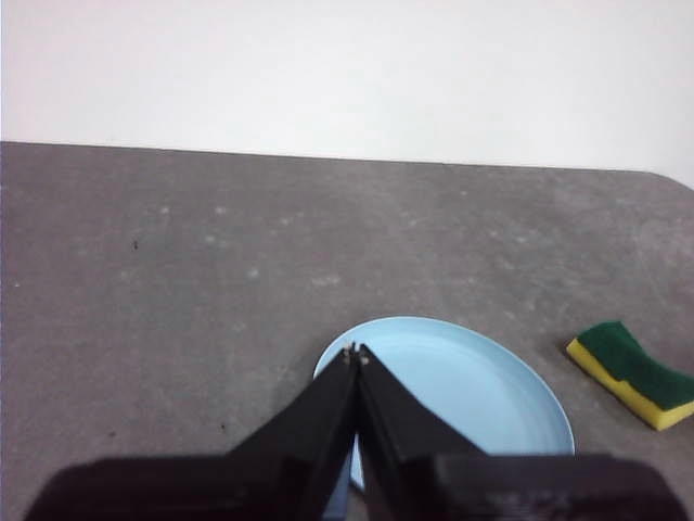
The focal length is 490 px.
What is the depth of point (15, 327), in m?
0.408
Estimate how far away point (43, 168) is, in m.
0.650
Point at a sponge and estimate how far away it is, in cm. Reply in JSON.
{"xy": [634, 372], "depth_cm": 44.3}
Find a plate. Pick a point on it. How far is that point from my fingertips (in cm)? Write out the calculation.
Where the fingertips would meet: at (355, 361), depth ≈ 13.3 cm
Plate: at (466, 380), depth ≈ 43.6 cm
Forward = object depth - fingertip depth = 43.6 - 13.3 = 30.3 cm
Right of the fingertips ≈ 9.9 cm
Down from the fingertips ≈ 7.8 cm
Total distance = √(forward² + right² + down²) = √(30.3² + 9.9² + 7.8²) = 32.8 cm
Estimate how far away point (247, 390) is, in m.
0.392
